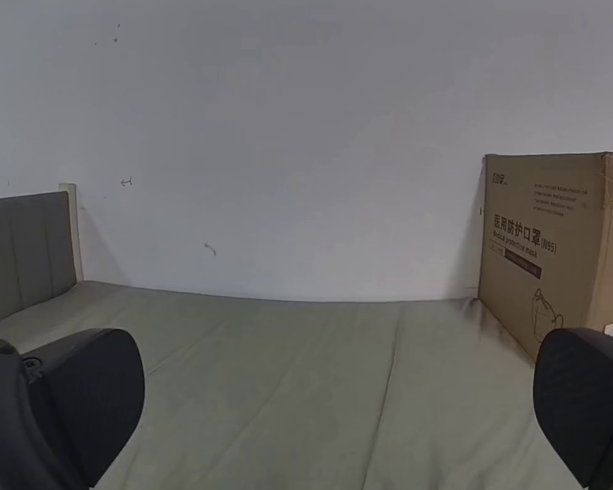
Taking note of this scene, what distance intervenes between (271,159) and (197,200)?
294mm

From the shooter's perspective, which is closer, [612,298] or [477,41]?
[612,298]

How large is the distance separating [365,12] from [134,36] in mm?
858

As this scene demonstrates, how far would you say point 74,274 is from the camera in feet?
4.010

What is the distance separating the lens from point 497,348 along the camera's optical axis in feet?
2.614

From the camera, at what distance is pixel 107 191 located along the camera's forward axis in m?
1.196

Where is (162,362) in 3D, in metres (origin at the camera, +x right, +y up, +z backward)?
(-0.336, -0.288, -0.777)

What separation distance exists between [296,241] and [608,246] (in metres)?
0.890

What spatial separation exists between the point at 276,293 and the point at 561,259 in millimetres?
876

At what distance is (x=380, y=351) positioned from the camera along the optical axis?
0.853m

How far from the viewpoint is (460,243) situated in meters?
1.119

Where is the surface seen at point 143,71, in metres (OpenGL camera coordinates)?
(-0.607, 0.596, -1.082)

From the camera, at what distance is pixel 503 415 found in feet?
1.817

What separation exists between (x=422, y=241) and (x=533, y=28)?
874 mm

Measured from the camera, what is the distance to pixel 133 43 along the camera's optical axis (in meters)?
1.061

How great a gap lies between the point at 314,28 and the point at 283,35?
0.344ft

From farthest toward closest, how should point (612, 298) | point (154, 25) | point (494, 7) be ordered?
point (154, 25), point (494, 7), point (612, 298)

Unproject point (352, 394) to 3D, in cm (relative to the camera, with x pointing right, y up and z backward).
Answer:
(8.7, -30.9, -68.4)

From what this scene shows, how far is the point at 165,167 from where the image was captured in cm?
115.2

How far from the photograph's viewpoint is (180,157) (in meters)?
1.139

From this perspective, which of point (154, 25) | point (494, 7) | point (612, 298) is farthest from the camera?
point (154, 25)

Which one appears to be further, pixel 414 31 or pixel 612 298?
pixel 414 31
